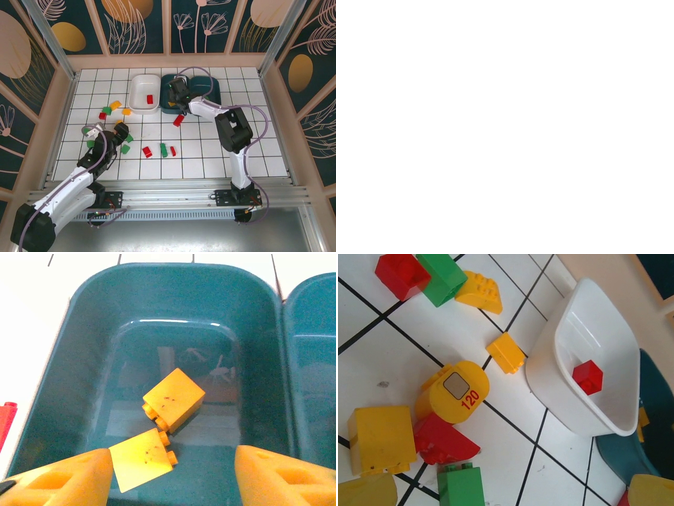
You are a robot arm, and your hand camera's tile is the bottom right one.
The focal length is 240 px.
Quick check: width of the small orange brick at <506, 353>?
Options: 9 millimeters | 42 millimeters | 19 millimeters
42 millimeters

